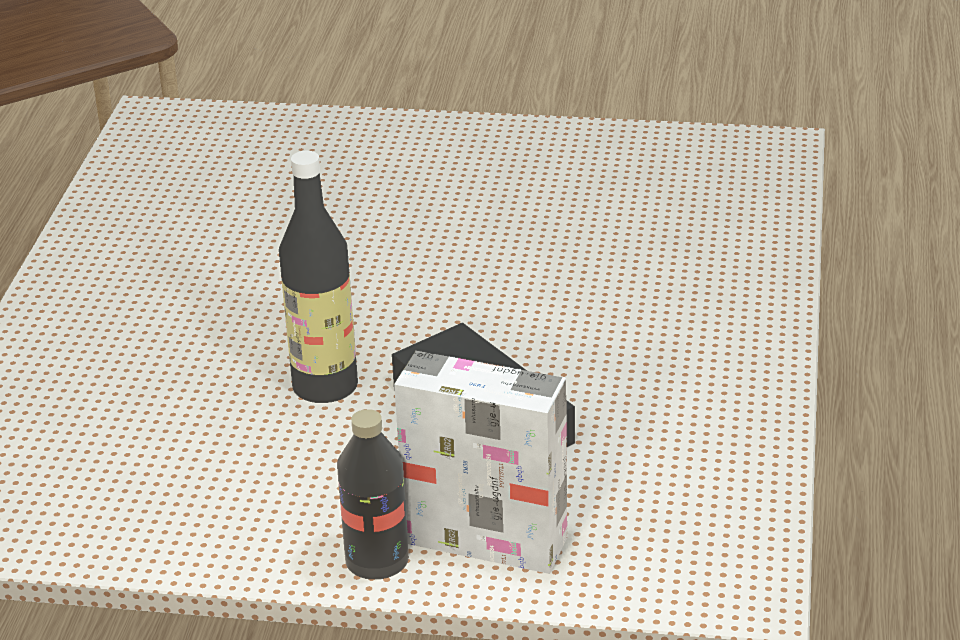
what is distance between the bottle at <317, 293> and the box at <483, 460>
I need it in feet. Answer: 1 foot
What's the camera depth reading for the box at <483, 460> (feet)? Answer: 7 feet
Give the depth of the bottle at <317, 293> relative to the camera. I need it in feet. Answer: 8 feet
Give the depth of the point at <399, 564> relative to the camera. I need it in feet. Answer: 7 feet
